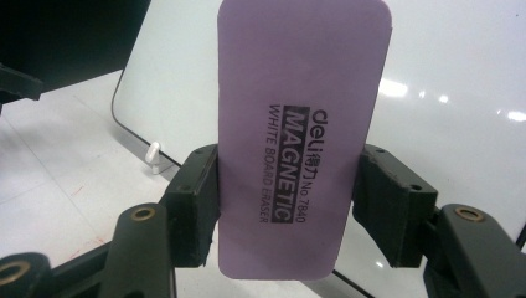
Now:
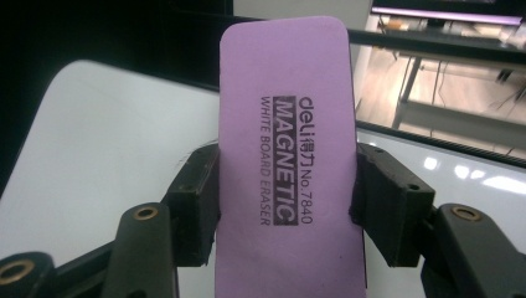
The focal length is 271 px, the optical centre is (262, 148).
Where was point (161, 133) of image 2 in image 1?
out of view
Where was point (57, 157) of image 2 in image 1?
out of view
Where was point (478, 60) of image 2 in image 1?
out of view
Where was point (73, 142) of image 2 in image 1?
out of view
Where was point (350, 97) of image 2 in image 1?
moved
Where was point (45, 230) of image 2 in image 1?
out of view
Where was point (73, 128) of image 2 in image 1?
out of view
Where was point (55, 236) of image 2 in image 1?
out of view
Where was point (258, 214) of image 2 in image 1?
moved
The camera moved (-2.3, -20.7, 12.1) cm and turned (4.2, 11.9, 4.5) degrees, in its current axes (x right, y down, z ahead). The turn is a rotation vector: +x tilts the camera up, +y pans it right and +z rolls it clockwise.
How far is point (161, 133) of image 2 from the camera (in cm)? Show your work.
Match in image 1: out of view, so can't triangulate
Estimated depth ≈ 15.6 cm
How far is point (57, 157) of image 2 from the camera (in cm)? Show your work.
Match in image 1: out of view, so can't triangulate
Estimated depth ≈ 18.0 cm
